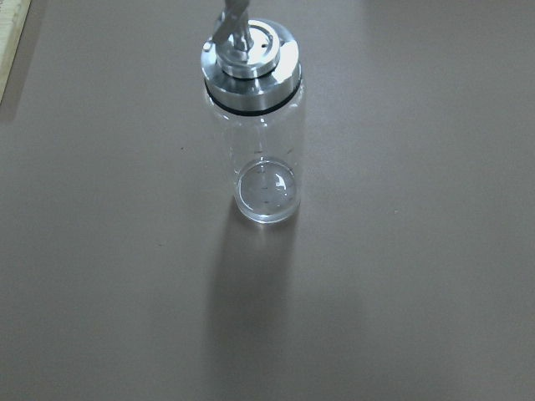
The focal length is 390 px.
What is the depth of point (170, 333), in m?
0.30
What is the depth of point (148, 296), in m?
0.31
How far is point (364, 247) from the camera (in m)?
0.32
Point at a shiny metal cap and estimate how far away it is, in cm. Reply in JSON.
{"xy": [249, 58], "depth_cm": 18.8}
